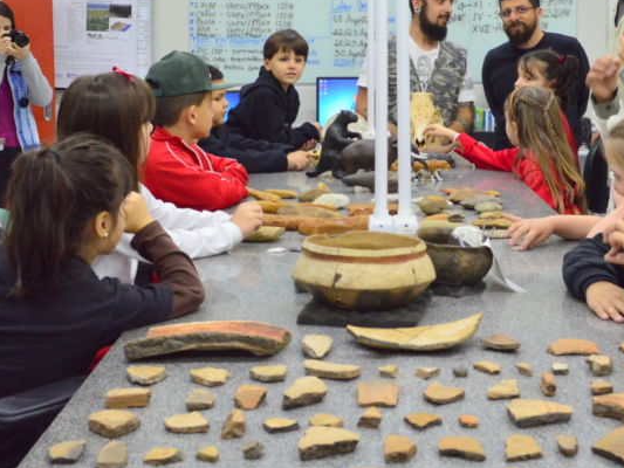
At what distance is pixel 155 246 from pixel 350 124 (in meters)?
1.74

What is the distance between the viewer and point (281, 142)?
168 inches

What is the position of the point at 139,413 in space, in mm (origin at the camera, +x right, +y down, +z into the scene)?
(-205, 213, 1371)

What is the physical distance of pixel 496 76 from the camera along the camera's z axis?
438 centimetres

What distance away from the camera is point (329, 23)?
663 centimetres

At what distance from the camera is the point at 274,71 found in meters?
4.20

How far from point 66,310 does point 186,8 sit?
520 centimetres

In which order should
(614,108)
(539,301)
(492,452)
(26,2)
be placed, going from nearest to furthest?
(492,452) → (539,301) → (614,108) → (26,2)

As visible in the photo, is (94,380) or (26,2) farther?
(26,2)

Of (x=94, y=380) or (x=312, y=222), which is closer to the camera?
(x=94, y=380)

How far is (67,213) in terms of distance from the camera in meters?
1.73

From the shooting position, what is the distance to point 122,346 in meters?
1.65

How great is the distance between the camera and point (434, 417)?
4.26ft

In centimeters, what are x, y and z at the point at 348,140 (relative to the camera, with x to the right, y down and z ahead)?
(11, -28, 338)

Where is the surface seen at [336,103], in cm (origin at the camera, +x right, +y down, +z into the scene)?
(13, -71, 613)

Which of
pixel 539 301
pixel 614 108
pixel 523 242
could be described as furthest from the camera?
pixel 614 108

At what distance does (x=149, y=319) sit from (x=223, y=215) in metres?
0.85

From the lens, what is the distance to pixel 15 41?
4792mm

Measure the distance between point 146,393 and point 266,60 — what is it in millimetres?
2936

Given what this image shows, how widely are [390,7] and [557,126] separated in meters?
2.87

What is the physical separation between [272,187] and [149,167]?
550 millimetres

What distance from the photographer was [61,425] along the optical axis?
52.3 inches
